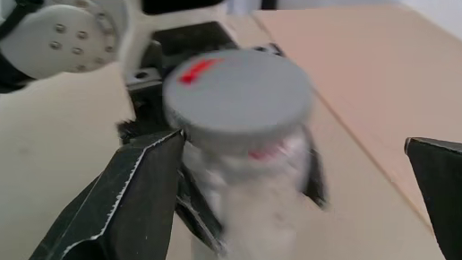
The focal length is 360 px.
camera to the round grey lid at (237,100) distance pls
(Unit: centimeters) 11.4 centimeters
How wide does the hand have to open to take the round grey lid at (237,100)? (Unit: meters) 0.047 meters
